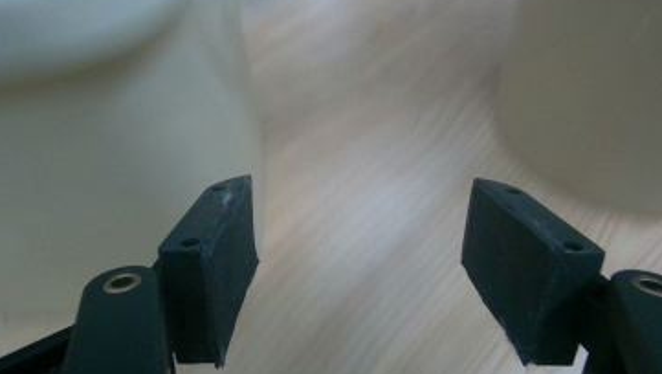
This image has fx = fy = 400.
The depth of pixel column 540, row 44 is 19 cm.
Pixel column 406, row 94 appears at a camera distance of 28 cm.
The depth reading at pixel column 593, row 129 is 19 cm.
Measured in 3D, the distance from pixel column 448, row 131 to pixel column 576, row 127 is 7 cm.
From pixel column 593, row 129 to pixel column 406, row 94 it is 12 cm.
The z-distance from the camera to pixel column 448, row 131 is 25 cm.
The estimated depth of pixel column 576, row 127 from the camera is 19 cm.
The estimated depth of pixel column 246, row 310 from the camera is 19 cm.
